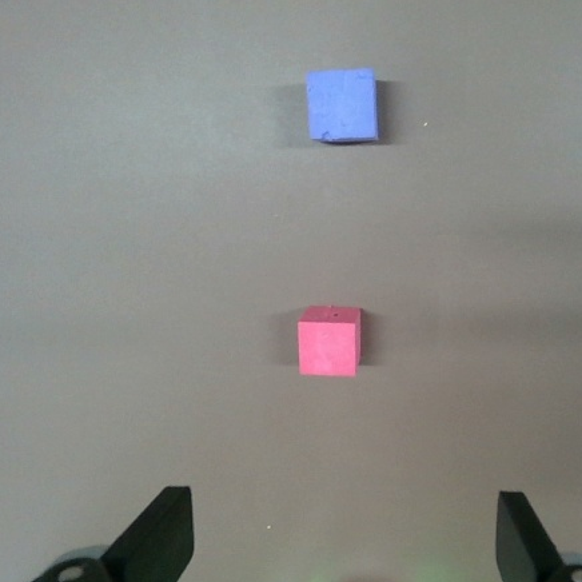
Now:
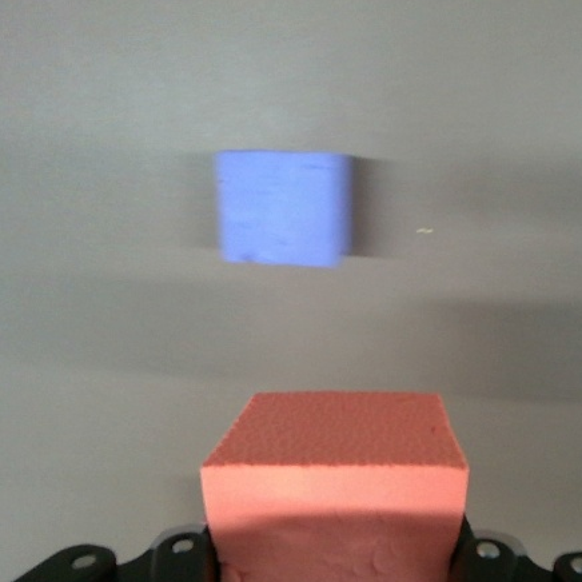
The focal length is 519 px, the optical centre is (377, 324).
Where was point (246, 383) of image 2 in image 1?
[316, 239]
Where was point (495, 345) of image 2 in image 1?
[475, 197]
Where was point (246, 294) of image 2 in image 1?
[315, 176]
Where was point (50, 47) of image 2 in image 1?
[194, 28]
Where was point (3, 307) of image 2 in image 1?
[158, 200]
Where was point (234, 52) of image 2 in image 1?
[305, 23]
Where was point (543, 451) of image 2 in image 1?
[513, 270]
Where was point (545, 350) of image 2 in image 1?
[507, 198]
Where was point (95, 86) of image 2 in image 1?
[221, 49]
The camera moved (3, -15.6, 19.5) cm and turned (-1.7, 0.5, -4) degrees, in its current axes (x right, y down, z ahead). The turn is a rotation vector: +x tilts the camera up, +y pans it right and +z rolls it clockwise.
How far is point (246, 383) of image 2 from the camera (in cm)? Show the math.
Same point in image 1: (316, 239)
Lens distortion: small
Without the rotation = (316, 239) rotated by (1.7, -0.5, 4) degrees = (318, 219)
Parallax in y = 219 − 383 = -164 px
Pixels from centre = 219 − 324 = -105 px
Depth = (focal length × move down − pixels from centre × move ahead) ÷ parallax = (519 × (-15.6) − (-105) × 19.5) ÷ (-164) = (-8096.4 − (-2047.5)) ÷ (-164) = -6048.9 ÷ (-164) = 36.9 cm
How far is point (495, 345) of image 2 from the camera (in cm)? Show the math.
Same point in image 1: (475, 197)
Lens distortion: small
Without the rotation = (475, 197) rotated by (1.7, -0.5, 4) degrees = (480, 188)
Parallax in y = 188 − 345 = -157 px
Pixels from centre = 188 − 324 = -136 px
Depth = (focal length × move down − pixels from centre × move ahead) ÷ parallax = (519 × (-15.6) − (-136) × 19.5) ÷ (-157) = (-8096.4 − (-2652)) ÷ (-157) = -5444.4 ÷ (-157) = 34.7 cm
